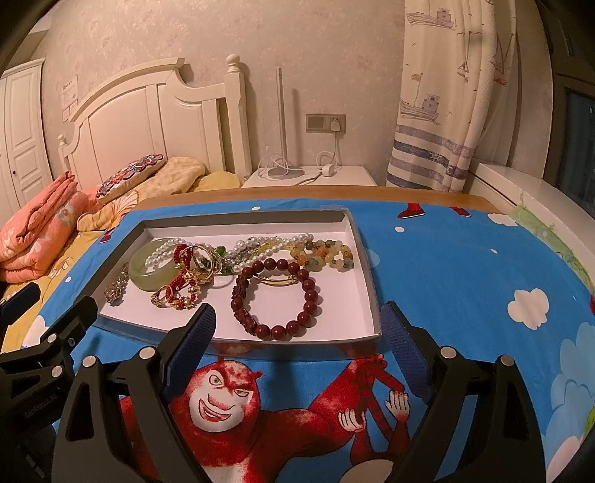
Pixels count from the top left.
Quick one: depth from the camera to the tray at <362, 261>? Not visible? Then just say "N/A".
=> 19.9 cm
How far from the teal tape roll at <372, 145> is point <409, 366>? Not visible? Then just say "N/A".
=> N/A
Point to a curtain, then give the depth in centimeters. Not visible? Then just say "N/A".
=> <446, 93>, 48.8 cm
